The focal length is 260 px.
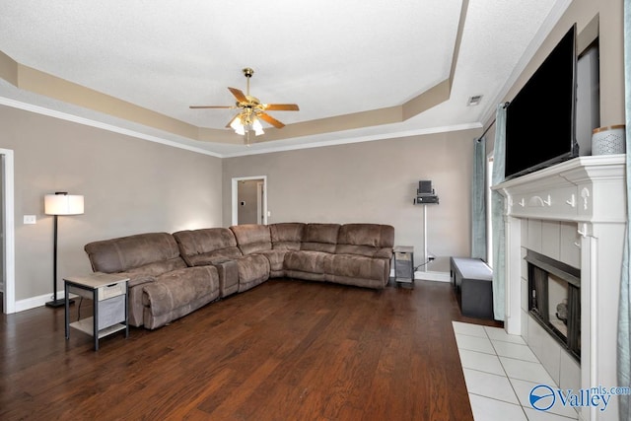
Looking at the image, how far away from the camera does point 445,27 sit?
7.55 ft

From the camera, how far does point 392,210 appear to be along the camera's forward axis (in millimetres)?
4844

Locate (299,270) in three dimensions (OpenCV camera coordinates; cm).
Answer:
(-29, 108, 461)

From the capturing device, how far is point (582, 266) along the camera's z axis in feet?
4.58

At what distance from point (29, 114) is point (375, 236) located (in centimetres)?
526

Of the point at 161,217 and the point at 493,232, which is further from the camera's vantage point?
the point at 161,217

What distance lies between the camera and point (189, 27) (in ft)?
7.57

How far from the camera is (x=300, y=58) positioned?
9.19 feet

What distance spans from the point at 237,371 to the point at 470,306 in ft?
8.73

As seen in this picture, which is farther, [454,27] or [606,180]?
[454,27]

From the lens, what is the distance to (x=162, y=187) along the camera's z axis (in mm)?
5035

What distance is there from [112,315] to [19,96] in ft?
9.64

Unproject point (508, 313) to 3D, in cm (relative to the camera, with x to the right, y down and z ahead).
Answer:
(194, 103, 258)

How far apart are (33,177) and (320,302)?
4197 mm

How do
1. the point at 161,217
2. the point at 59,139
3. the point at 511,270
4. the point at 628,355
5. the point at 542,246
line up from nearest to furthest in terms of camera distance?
the point at 628,355 → the point at 542,246 → the point at 511,270 → the point at 59,139 → the point at 161,217

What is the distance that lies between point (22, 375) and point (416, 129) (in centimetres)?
553

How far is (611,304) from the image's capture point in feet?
4.16

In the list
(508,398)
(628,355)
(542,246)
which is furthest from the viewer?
(542,246)

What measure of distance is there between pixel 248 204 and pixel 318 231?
384 cm

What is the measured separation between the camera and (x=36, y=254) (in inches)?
136

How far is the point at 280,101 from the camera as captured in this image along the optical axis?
388cm

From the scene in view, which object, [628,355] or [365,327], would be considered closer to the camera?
[628,355]

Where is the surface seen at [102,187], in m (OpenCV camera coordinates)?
(-3.42, -0.36, 4.12)
